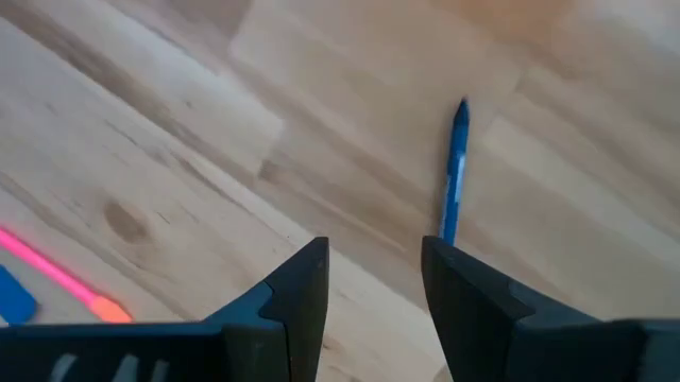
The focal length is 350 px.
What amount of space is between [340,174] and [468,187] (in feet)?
0.217

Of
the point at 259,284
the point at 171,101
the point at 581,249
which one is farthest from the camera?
the point at 171,101

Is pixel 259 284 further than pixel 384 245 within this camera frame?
No

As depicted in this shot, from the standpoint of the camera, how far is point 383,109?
0.583ft

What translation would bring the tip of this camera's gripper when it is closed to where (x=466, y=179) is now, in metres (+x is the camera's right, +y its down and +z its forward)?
(0.051, -0.025, 0.066)

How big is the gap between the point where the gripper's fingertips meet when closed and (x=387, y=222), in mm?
76

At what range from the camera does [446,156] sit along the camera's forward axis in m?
0.175

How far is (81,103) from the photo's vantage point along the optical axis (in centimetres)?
20.8

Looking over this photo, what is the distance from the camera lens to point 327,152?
0.607 ft

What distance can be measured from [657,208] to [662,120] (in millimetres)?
41

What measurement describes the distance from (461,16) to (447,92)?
3.7 centimetres

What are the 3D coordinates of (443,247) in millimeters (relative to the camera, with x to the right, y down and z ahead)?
(27, 16, 96)

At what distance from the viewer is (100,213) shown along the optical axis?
0.214 metres

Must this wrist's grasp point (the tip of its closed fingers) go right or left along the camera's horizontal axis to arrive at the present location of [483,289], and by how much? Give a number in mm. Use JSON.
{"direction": "right", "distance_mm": 18}

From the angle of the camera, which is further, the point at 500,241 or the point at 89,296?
the point at 89,296

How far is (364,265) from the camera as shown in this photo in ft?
0.618

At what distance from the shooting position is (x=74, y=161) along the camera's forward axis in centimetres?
21.3

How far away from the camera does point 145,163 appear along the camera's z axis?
8.06 inches

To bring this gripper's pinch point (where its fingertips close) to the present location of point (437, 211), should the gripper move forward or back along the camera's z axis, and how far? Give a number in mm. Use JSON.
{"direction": "forward", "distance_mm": 70}

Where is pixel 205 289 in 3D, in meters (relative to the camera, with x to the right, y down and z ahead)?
(-0.085, 0.059, 0.207)

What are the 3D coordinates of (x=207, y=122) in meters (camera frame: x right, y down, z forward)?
(-0.079, -0.039, 0.195)

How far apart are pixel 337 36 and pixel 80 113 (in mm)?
165

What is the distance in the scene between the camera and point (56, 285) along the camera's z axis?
22.5 cm

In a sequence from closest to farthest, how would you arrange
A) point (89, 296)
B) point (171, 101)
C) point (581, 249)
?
point (581, 249), point (171, 101), point (89, 296)

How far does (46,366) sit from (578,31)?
20.8cm

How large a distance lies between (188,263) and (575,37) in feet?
0.780
